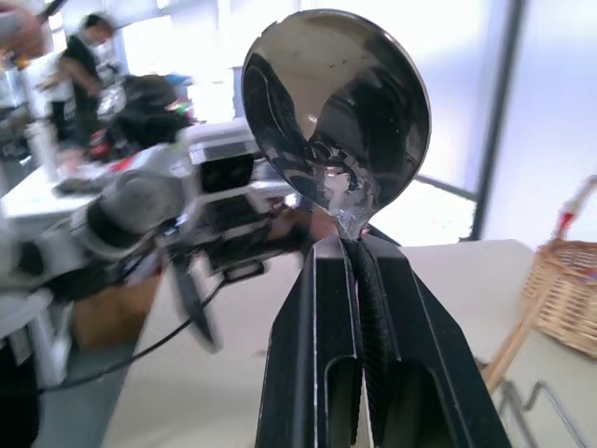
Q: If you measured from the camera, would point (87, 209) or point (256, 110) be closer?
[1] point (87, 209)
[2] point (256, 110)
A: 2
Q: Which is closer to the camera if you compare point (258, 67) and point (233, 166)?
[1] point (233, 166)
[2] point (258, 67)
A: 2
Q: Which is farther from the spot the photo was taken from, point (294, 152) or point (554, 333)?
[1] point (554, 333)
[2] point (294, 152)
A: 1
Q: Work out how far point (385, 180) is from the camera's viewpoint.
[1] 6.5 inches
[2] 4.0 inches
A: 2
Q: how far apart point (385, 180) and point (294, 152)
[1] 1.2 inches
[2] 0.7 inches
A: 1
